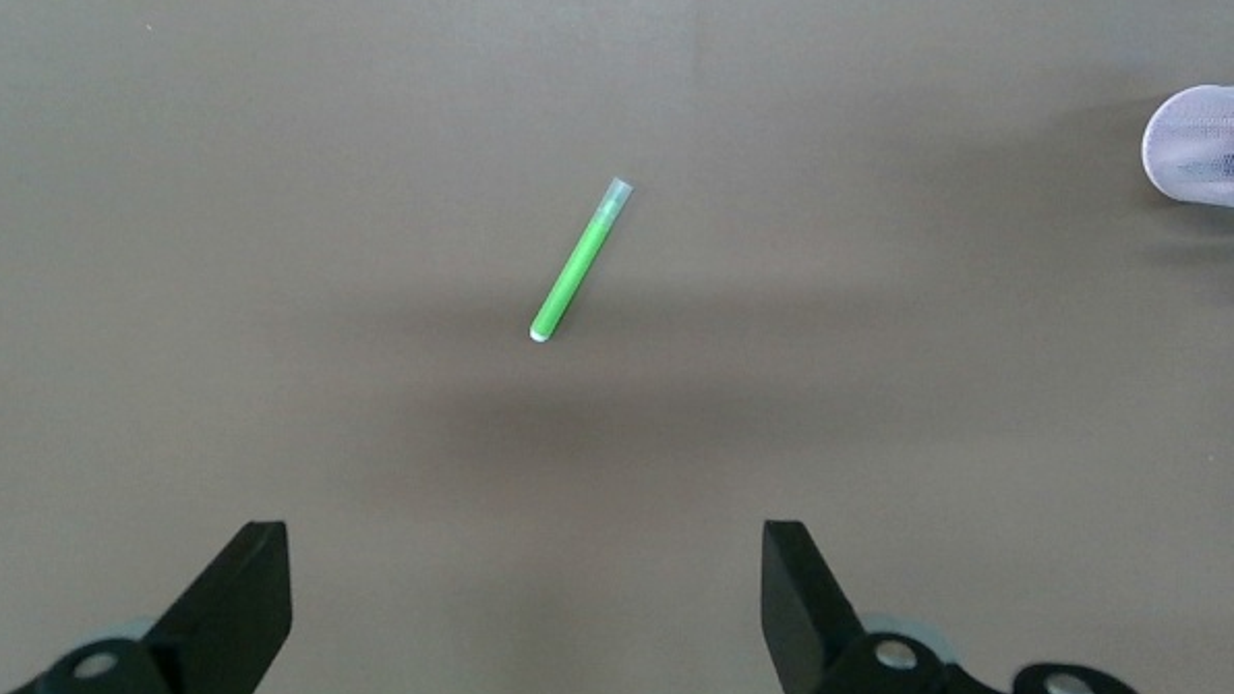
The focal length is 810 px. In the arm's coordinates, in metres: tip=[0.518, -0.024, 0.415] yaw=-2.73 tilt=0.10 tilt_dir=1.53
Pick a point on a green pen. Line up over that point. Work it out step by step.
Green pen: pixel (586, 247)
Going straight down, the gripper lands at: (589, 216)
Gap right in the picture ~ -0.002 m
Gap up in the picture ~ -0.022 m
Picture right, in the arm's axes = (cos(yaw), sin(yaw)) = (cos(-2.73), sin(-2.73)) = (-0.916, -0.400)
Picture up, in the arm's axes = (-sin(yaw), cos(yaw)) = (0.400, -0.916)
Move = gap right * picture right + gap up * picture up = -0.002 * (-0.916, -0.400) + (-0.022) * (0.400, -0.916) = (-0.007, 0.021) m
Goal = tip + move = (0.518, -0.024) + (-0.007, 0.021) = (0.511, -0.003) m
Distance to move = sqrt((-0.007)**2 + 0.021**2) = 0.022 m
Lined up before moving (within 0.02 m)? 0.022 >= 0.02, so no
